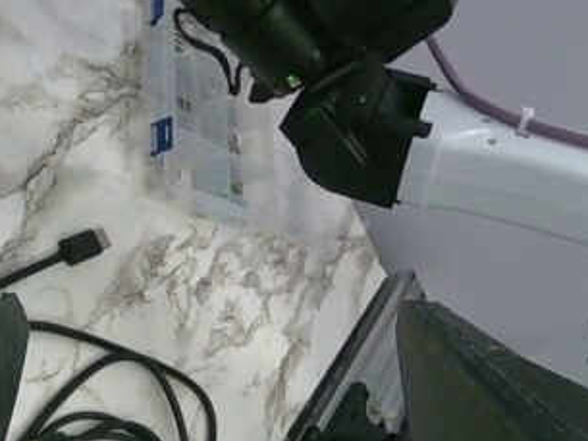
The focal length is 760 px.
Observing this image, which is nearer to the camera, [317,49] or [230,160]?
[317,49]

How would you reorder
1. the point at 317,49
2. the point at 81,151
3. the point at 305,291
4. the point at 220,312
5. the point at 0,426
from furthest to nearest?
the point at 305,291 → the point at 220,312 → the point at 81,151 → the point at 317,49 → the point at 0,426

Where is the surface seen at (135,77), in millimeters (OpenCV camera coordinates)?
(-131, -118, 618)

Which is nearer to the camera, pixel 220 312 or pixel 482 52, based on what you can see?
pixel 220 312

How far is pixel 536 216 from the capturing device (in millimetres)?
438

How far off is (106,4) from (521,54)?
16.30 inches

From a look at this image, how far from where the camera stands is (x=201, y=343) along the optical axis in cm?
60.5

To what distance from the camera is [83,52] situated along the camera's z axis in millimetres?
573

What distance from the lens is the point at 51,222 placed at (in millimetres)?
509

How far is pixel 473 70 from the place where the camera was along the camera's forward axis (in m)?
0.798

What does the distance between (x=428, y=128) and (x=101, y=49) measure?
29.4cm

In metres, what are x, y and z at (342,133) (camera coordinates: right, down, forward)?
(0.026, -0.048, 0.424)

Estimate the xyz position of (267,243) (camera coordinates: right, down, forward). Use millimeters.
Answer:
(-26, 22, 715)

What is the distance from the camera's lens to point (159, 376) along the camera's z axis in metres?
0.544

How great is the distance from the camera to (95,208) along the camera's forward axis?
1.791ft

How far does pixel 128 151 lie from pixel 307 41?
228mm

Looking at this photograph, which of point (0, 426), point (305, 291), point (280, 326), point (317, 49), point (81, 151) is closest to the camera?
point (0, 426)

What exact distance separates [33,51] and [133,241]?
0.516 ft

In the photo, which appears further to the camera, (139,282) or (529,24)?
(529,24)

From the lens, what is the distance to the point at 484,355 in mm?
110

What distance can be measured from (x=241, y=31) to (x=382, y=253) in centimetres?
56.6

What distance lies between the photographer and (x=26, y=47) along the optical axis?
52.7cm

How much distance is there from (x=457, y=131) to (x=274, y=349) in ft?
1.062
